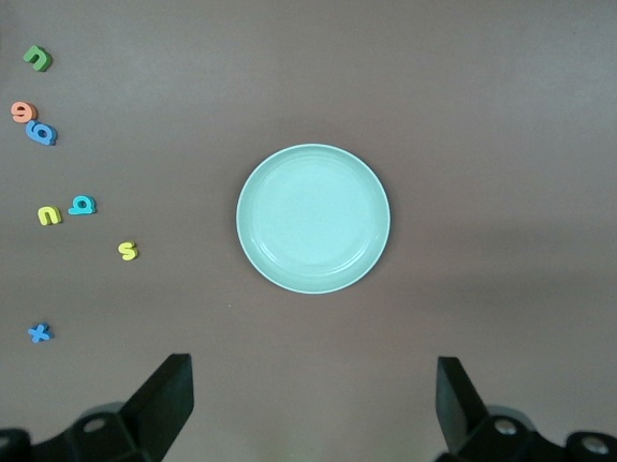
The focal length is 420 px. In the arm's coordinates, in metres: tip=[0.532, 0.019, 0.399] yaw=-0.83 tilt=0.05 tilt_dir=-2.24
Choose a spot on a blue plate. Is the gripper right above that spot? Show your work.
Blue plate: pixel (313, 215)
Where the gripper would land: (332, 210)
Error right in the image: about -0.024 m
Error up in the image: about -0.007 m
Image right, in the arm's axes = (cos(yaw), sin(yaw)) = (cos(-0.83), sin(-0.83)) = (0.675, -0.738)
Image up, in the arm's axes = (-sin(yaw), cos(yaw)) = (0.738, 0.675)
Move = error right * image right + error up * image up = -0.024 * (0.675, -0.738) + (-0.007) * (0.738, 0.675) = (-0.021, 0.013) m
Target = tip + move = (0.532, 0.019) + (-0.021, 0.013) = (0.511, 0.032) m
Distance to move = sqrt((-0.021)^2 + 0.013^2) = 0.025 m
Lined up (within 0.02 m)? 0.025 >= 0.02, so no
